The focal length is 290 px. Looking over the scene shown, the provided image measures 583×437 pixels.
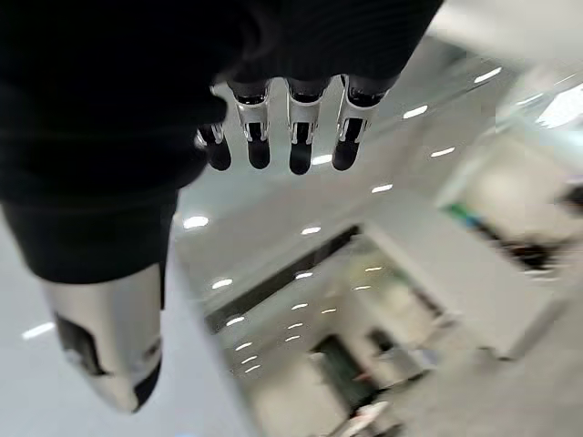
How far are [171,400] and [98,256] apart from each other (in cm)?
66.9

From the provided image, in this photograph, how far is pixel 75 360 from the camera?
0.069 metres

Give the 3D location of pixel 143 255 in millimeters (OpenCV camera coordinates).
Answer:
(-28, 5, 61)

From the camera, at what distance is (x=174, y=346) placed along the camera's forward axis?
64.4 centimetres

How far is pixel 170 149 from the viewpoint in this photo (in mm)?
55

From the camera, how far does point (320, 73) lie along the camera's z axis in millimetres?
72

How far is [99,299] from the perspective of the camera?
60 mm

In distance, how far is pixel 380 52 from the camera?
0.065 m

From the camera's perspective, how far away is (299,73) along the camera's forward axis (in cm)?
7.0

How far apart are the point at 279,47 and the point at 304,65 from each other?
1.0 cm

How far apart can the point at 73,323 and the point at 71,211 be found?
2.8 centimetres

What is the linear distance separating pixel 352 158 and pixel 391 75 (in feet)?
0.275

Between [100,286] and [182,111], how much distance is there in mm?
39

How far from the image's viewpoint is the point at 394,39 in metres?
0.062

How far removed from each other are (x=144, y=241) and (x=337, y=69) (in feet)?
0.199

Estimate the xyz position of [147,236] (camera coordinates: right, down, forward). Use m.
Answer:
(-0.027, 0.001, 0.061)

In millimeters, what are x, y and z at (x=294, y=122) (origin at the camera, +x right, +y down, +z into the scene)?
(8, -53, 140)

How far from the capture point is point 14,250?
1.974 ft
